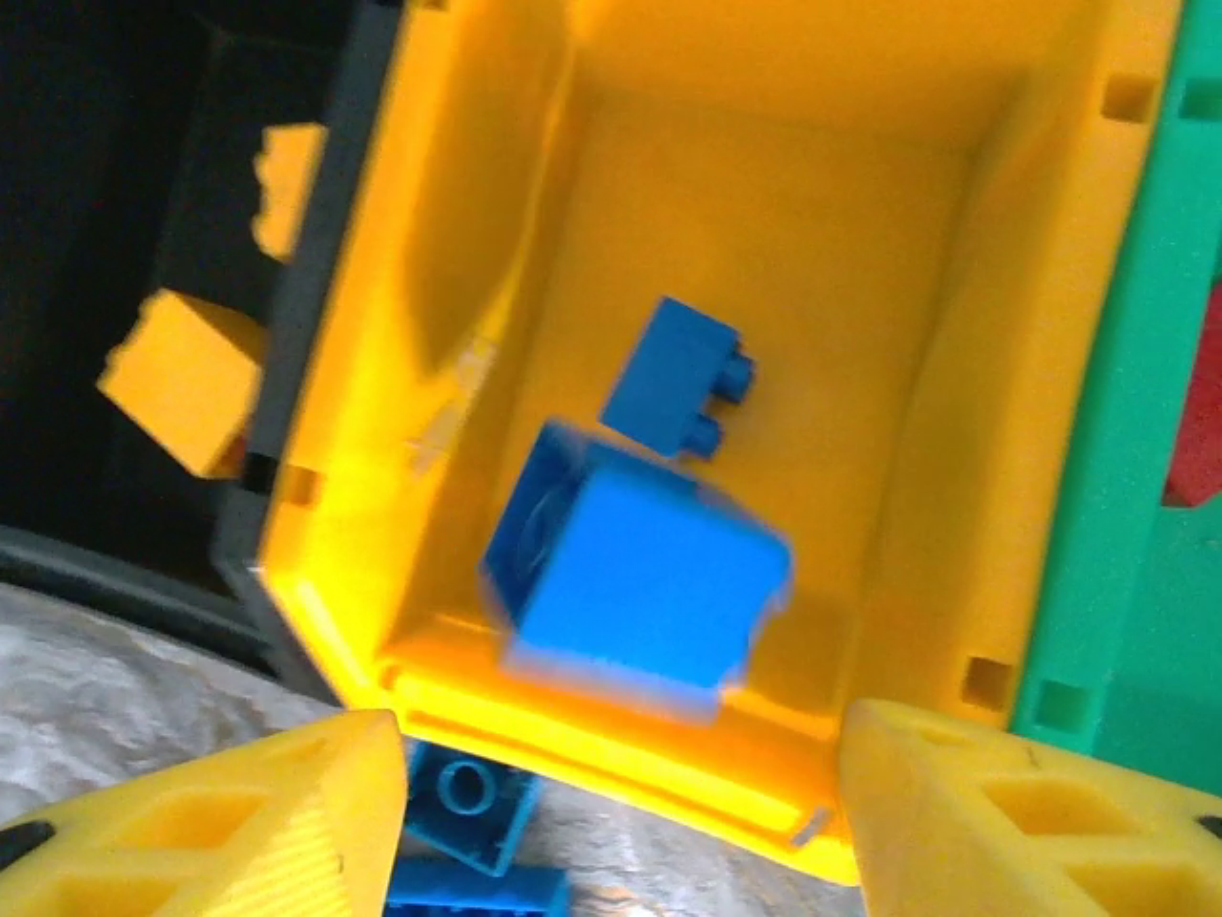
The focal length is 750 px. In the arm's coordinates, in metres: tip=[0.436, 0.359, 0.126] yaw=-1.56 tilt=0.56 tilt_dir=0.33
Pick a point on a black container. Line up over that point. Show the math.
Black container: at (115, 191)
Spot straight below the gripper: (659, 686)
Offset right in the image ≈ -0.154 m
Offset up in the image ≈ 0.122 m
Image right, in the arm's axes = (cos(yaw), sin(yaw)) = (cos(-1.56), sin(-1.56)) = (0.011, -1.000)
Image up, in the arm's axes = (-sin(yaw), cos(yaw)) = (1.000, 0.011)
Move = offset right × image right + offset up × image up = -0.154 × (0.011, -1.000) + 0.122 × (1.000, 0.011) = (0.120, 0.155) m
Goal = tip + move = (0.436, 0.359) + (0.120, 0.155) = (0.556, 0.514) m
Length of the move = √(0.120² + 0.155²) = 0.196 m
Lined up before the move (within 0.02 m)? 0.196 ≥ 0.02, so no
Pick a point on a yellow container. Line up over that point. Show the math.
Yellow container: at (917, 478)
Spot straight below the gripper: (659, 686)
Offset right in the image ≈ 0.051 m
Offset up in the image ≈ 0.036 m
Image right, in the arm's axes = (cos(yaw), sin(yaw)) = (cos(-1.56), sin(-1.56)) = (0.011, -1.000)
Image up, in the arm's axes = (-sin(yaw), cos(yaw)) = (1.000, 0.011)
Move = offset right × image right + offset up × image up = 0.051 × (0.011, -1.000) + 0.036 × (1.000, 0.011) = (0.037, -0.051) m
Goal = tip + move = (0.436, 0.359) + (0.037, -0.051) = (0.473, 0.308) m
Length of the move = √(0.037² + (-0.051)²) = 0.063 m
Lined up before the move (within 0.02 m)? 0.063 ≥ 0.02, so no
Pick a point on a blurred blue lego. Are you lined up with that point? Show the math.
Blurred blue lego: at (640, 574)
Spot straight below the gripper: (659, 686)
Offset right in the image ≈ -0.002 m
Offset up in the image ≈ 0.019 m
Image right, in the arm's axes = (cos(yaw), sin(yaw)) = (cos(-1.56), sin(-1.56)) = (0.011, -1.000)
Image up, in the arm's axes = (-sin(yaw), cos(yaw)) = (1.000, 0.011)
Move = offset right × image right + offset up × image up = -0.002 × (0.011, -1.000) + 0.019 × (1.000, 0.011) = (0.019, 0.002) m
Goal = tip + move = (0.436, 0.359) + (0.019, 0.002) = (0.455, 0.361) m
Length of the move = √(0.019² + 0.002²) = 0.019 m
Lined up (within 0.02 m)? 0.019 < 0.02, so yes
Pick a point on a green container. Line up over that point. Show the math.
Green container: at (1127, 383)
Spot straight below the gripper: (659, 686)
Offset right in the image ≈ 0.069 m
Offset up in the image ≈ 0.045 m
Image right, in the arm's axes = (cos(yaw), sin(yaw)) = (cos(-1.56), sin(-1.56)) = (0.011, -1.000)
Image up, in the arm's axes = (-sin(yaw), cos(yaw)) = (1.000, 0.011)
Move = offset right × image right + offset up × image up = 0.069 × (0.011, -1.000) + 0.045 × (1.000, 0.011) = (0.046, -0.069) m
Goal = tip + move = (0.436, 0.359) + (0.046, -0.069) = (0.482, 0.290) m
Length of the move = √(0.046² + (-0.069)²) = 0.083 m
Lined up before the move (within 0.02 m)? 0.083 ≥ 0.02, so no
